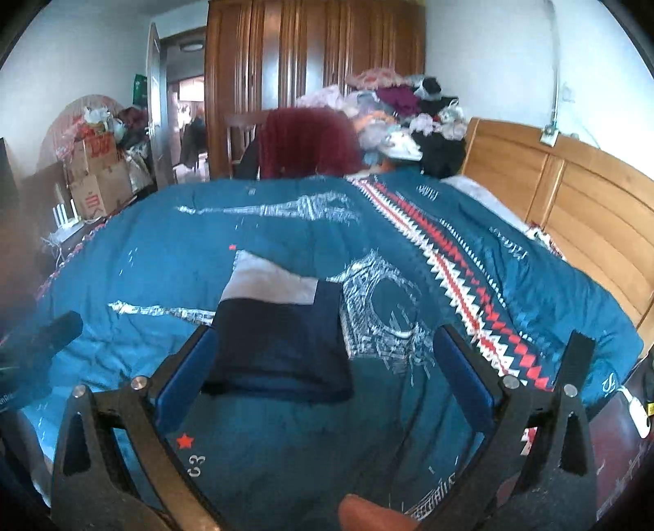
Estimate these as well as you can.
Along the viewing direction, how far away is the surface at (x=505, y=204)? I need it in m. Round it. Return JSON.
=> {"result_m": 0.9}
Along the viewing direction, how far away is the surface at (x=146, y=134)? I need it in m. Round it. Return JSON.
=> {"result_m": 1.7}
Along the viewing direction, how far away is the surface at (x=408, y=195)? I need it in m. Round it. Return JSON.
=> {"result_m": 1.0}
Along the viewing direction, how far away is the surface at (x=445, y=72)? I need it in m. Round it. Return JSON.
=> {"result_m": 1.3}
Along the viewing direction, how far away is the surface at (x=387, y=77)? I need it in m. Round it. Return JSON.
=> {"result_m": 1.4}
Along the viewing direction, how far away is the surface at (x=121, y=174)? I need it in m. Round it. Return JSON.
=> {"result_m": 1.4}
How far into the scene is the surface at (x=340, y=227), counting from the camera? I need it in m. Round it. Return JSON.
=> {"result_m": 0.8}
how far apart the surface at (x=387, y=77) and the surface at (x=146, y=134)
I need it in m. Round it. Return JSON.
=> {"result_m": 2.1}
